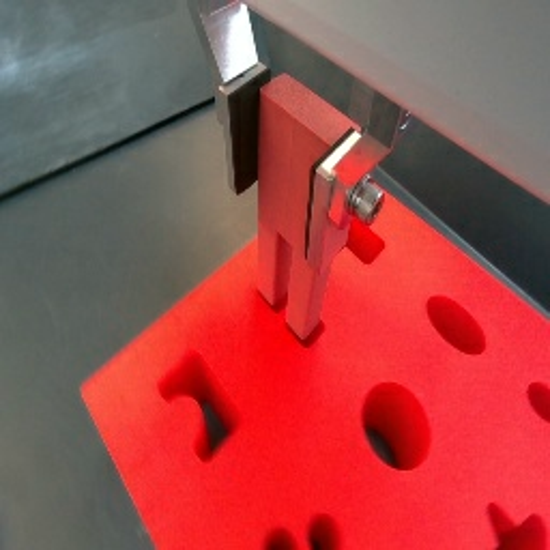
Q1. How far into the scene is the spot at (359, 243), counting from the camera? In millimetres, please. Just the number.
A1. 253

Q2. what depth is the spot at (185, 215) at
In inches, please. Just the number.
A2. 12.2

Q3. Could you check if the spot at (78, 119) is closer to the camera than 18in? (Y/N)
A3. Y

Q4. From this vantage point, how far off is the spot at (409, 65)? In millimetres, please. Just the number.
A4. 69

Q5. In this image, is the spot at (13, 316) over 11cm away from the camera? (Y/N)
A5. Y

